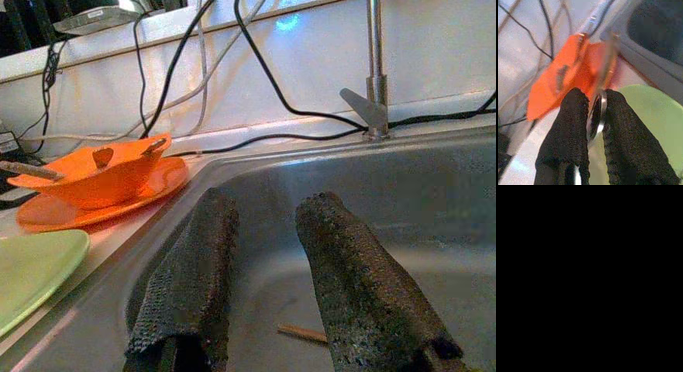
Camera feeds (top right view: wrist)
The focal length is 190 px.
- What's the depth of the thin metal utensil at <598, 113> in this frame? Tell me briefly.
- 9.0 cm from the camera.
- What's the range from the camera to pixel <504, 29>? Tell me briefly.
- Close to 46.3 cm.
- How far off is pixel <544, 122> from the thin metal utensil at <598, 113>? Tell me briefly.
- It comes to 14.9 cm.
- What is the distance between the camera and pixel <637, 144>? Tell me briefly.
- Maybe 6.6 cm.
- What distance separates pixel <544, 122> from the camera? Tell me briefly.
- I'd say 22.5 cm.
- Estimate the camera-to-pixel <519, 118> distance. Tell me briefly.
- Around 56.4 cm.
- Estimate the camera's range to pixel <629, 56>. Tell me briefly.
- Roughly 29.4 cm from the viewpoint.
